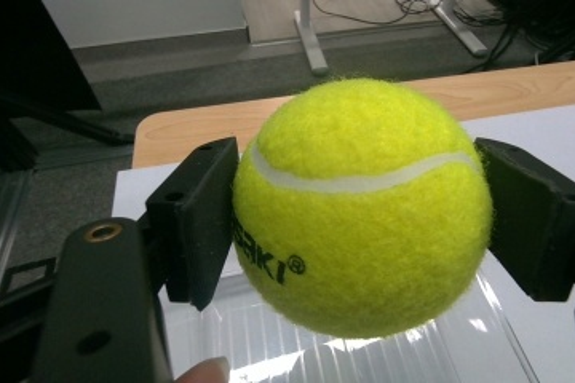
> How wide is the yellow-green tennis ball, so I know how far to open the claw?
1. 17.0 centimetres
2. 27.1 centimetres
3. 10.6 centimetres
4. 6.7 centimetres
4.
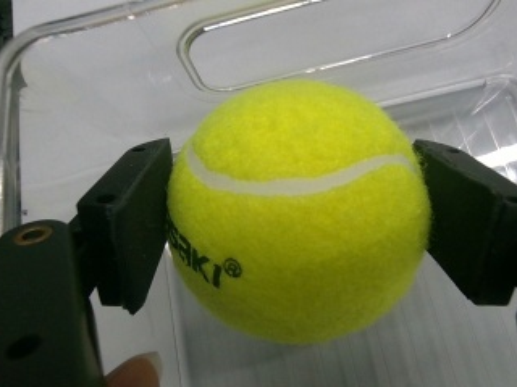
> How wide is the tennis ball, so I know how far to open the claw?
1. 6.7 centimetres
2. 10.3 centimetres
1.
